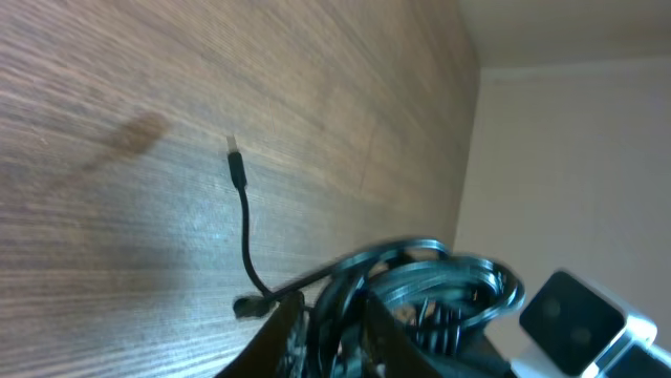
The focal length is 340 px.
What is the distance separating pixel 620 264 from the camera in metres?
0.618

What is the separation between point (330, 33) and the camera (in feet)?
1.034

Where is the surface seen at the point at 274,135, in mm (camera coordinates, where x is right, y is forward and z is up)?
(-49, 270, 43)

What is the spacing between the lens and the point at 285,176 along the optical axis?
0.287 m

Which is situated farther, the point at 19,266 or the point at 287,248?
the point at 287,248

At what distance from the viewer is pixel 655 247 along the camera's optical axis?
1.955 ft

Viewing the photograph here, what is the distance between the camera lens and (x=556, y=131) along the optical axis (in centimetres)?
70.5

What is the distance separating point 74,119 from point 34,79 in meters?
0.021

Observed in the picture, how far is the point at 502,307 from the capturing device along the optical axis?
13.2 centimetres

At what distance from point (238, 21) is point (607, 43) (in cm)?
72.8

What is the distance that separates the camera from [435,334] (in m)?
0.141

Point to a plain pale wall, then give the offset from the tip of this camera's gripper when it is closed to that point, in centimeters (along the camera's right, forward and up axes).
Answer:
(587, 158), offset (50.0, 57.3, 9.7)

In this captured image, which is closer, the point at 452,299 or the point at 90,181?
the point at 452,299

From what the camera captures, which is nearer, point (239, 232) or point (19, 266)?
point (19, 266)

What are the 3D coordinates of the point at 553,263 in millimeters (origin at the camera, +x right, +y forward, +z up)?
(432, 672, -145)

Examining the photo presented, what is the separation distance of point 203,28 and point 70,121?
0.313 feet

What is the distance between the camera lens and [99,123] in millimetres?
169

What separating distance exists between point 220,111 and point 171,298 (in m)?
0.125
